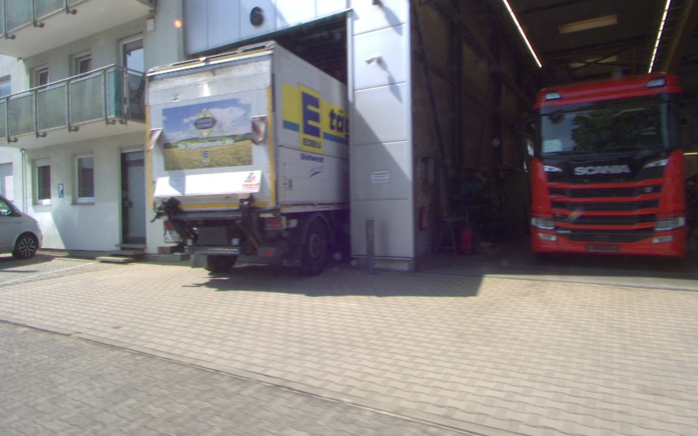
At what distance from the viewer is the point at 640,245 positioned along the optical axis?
817 cm

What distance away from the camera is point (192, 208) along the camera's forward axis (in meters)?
7.52

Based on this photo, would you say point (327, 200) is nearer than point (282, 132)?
No

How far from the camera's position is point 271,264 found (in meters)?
10.0

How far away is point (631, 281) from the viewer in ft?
24.7

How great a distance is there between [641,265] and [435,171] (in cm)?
454

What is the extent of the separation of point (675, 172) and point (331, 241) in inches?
233

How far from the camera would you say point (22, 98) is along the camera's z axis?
11.9 meters

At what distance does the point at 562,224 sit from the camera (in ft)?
28.7

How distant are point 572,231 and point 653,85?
2.70m

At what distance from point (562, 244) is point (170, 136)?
23.6ft

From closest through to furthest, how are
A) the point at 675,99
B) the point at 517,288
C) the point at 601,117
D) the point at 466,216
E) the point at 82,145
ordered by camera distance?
the point at 517,288 < the point at 675,99 < the point at 601,117 < the point at 466,216 < the point at 82,145

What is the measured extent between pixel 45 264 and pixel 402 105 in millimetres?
9445

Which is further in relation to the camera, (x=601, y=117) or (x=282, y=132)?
(x=601, y=117)

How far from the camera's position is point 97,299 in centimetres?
687

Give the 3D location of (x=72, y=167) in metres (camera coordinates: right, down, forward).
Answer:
(-8.05, -1.41, 13.03)

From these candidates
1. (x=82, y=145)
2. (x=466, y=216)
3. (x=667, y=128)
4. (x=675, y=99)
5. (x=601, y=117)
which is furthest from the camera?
(x=82, y=145)

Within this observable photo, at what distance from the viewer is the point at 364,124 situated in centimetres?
871

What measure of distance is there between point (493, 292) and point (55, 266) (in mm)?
9801

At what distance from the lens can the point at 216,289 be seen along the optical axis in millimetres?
7447

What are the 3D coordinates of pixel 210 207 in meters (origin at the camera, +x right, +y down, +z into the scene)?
(-2.25, -0.16, 7.38)

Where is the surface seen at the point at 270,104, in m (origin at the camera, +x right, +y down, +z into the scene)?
(-1.18, -1.64, 6.89)

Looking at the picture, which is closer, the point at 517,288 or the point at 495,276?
the point at 517,288
